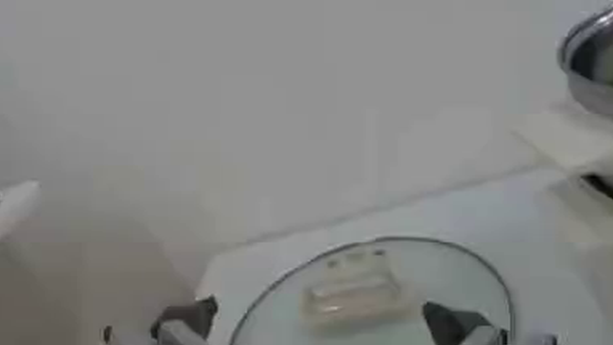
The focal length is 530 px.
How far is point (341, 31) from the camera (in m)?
0.636
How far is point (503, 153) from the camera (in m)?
0.675
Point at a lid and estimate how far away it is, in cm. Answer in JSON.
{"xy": [339, 310], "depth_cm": 51.4}
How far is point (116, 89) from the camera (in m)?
0.701
